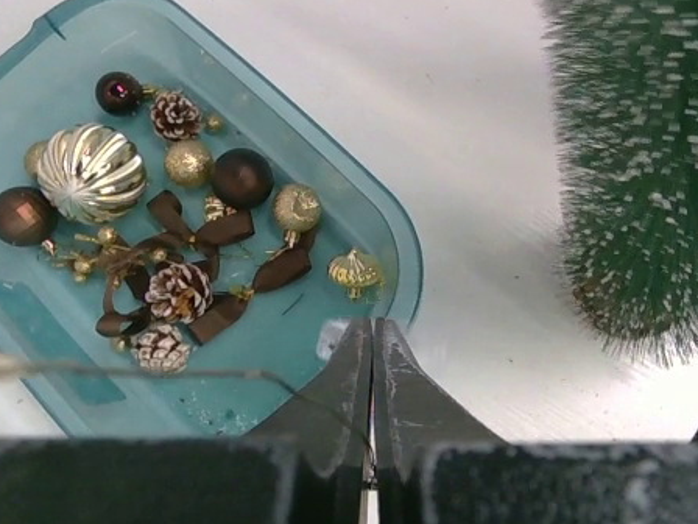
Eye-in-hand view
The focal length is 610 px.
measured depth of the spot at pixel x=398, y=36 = 52 centimetres
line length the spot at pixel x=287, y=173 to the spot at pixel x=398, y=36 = 16 centimetres
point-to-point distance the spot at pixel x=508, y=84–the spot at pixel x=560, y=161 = 8 centimetres
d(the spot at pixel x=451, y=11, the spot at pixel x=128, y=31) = 27 centimetres
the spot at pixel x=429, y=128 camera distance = 49 centimetres
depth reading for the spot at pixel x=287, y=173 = 49 centimetres
